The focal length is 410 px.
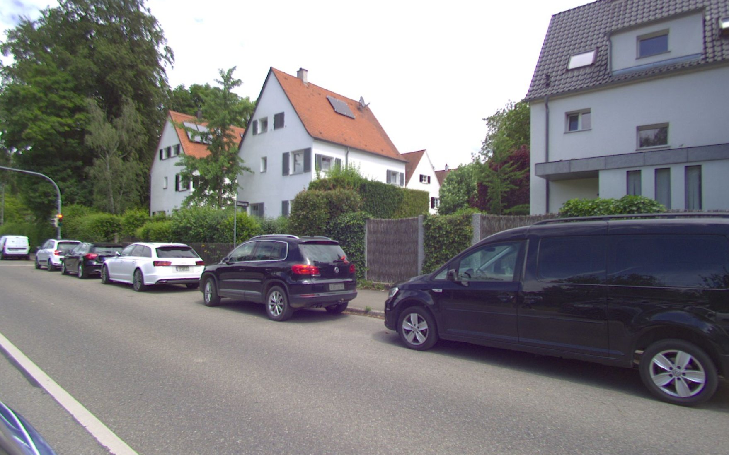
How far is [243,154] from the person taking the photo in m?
27.5

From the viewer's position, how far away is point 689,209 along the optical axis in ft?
25.3

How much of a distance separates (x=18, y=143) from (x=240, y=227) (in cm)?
2976

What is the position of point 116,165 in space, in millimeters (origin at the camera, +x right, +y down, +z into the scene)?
(-19933, -4826, 32552)

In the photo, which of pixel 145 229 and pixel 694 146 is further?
pixel 145 229

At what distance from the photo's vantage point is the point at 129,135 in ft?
112

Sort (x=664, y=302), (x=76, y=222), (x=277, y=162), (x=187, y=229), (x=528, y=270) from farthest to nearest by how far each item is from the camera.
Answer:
(x=76, y=222) → (x=277, y=162) → (x=187, y=229) → (x=528, y=270) → (x=664, y=302)

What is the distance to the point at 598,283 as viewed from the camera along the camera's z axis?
15.0ft

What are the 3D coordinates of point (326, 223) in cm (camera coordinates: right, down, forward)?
(-120, -13, 1301)

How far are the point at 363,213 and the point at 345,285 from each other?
4629 millimetres

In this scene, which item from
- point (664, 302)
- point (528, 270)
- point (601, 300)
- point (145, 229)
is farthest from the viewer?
point (145, 229)

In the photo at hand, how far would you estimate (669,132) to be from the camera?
47.5 feet

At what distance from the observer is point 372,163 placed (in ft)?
90.0

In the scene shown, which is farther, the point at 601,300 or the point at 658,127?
the point at 658,127

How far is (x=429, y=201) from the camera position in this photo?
18337 mm

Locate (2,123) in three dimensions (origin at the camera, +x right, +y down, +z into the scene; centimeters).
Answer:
(-3195, -893, 3548)

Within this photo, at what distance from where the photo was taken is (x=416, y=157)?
4993 cm

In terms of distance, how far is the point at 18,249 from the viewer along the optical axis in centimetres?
2965

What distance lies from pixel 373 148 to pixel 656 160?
702 inches

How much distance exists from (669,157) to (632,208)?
20.2 ft

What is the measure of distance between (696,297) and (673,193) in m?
10.6

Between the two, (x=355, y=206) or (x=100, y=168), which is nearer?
(x=355, y=206)

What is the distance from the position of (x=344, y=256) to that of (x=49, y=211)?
119ft
